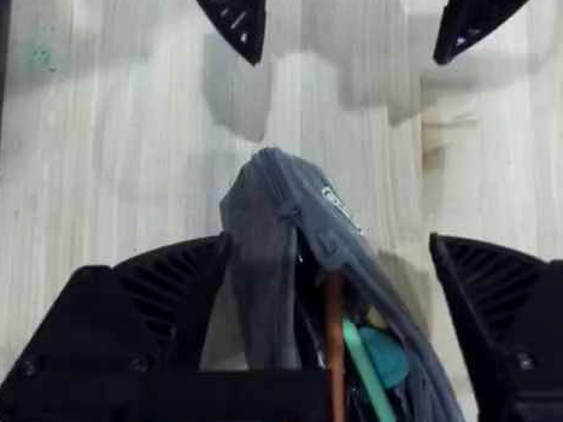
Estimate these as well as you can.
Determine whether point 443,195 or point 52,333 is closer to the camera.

point 52,333

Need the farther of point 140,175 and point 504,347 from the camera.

point 140,175

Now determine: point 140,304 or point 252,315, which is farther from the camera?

point 252,315

